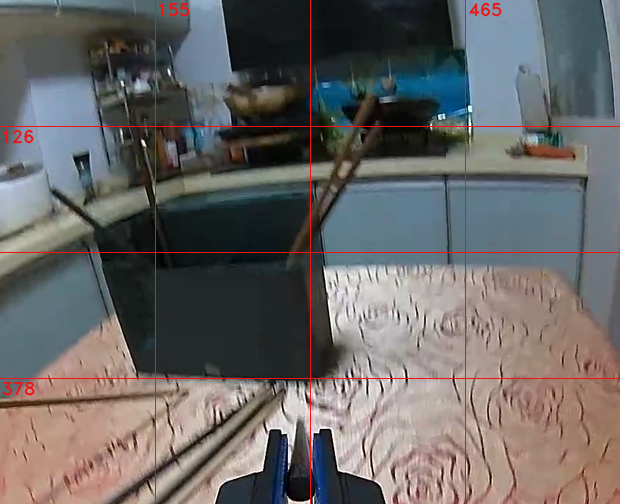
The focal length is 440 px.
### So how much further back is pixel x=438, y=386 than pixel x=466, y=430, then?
About 60 millimeters.

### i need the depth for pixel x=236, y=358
About 399 millimeters.

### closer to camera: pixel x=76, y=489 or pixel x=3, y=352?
Pixel x=76, y=489.

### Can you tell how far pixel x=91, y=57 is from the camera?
About 1416 millimeters.

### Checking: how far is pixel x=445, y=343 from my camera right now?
About 423 millimeters.

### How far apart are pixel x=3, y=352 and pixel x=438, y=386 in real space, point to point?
About 840 millimeters.

